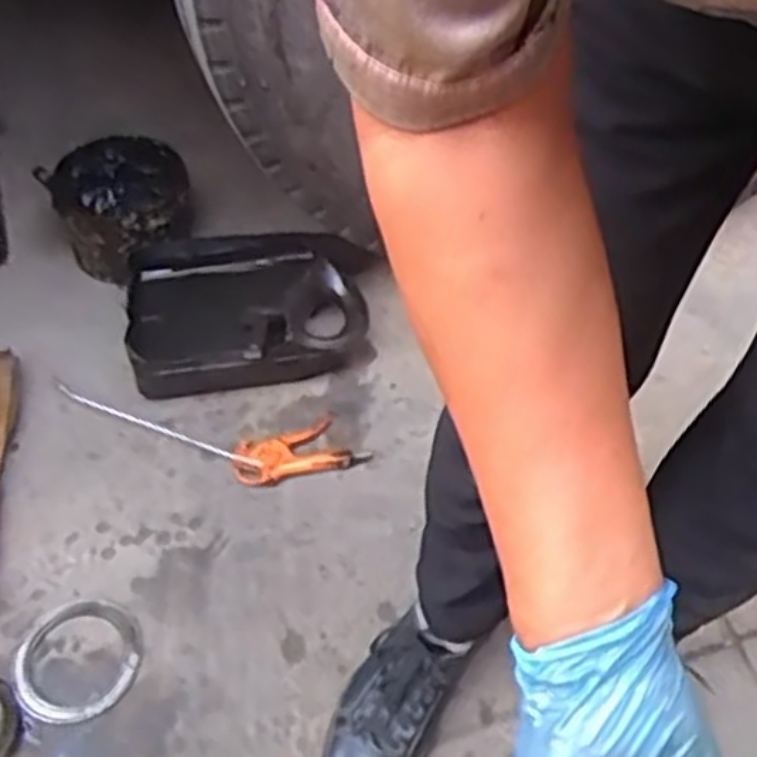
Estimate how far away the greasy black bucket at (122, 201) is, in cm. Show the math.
Opposite edges: (64, 155), (127, 282)
True span ≈ 19.6 cm
Span in pixels = √((127 - 64)² + (282 - 155)²) = 142 px
Focal length ≈ 940 px
Distance from the camera = focal length × true span / span in pixels = 940 × 19.6 / 142 = 129.7 cm
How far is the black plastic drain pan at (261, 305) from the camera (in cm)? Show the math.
Opposite edges: (126, 323), (367, 303)
True span ≈ 31.2 cm
Span in pixels = √((367 - 126)² + (323 - 303)²) = 242 px
Distance from the camera = focal length × true span / span in pixels = 940 × 31.2 / 242 = 121.2 cm
